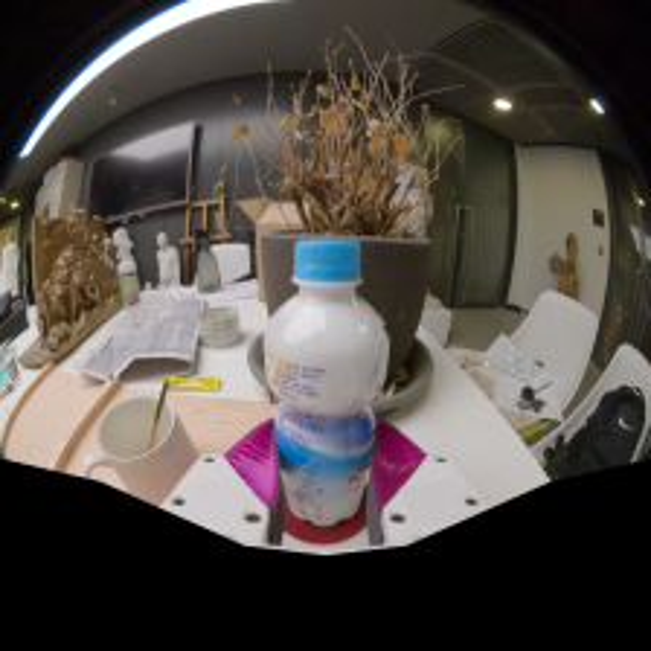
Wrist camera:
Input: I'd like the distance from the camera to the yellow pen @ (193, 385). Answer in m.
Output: 0.321
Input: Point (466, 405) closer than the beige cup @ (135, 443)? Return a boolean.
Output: False
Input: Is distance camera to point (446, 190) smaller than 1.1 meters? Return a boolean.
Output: False
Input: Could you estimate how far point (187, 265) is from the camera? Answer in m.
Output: 2.204
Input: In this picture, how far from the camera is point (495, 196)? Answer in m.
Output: 2.487
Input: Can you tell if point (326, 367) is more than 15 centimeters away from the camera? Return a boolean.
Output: False
